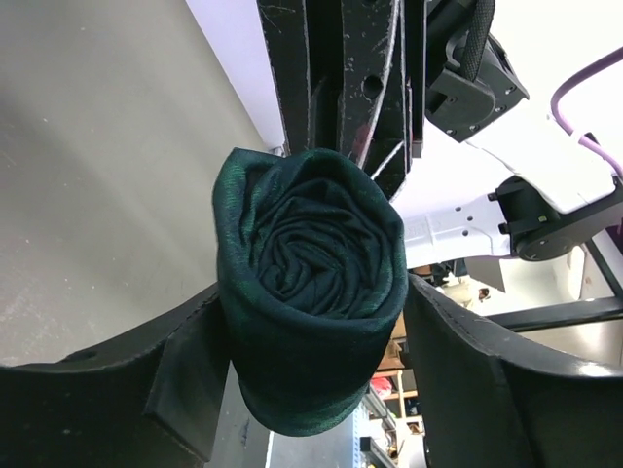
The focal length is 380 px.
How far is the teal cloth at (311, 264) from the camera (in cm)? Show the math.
True span ≈ 9.1 cm
Endpoints: (303, 153), (324, 430)
Apparent span = √((324 − 303)² + (430 − 153)²) = 278 px
Distance from the camera = focal length × true span / apparent span = 380 × 9.1 / 278 = 12.4 cm
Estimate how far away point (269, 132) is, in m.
0.745
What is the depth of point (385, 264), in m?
0.113
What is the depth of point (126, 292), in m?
0.334
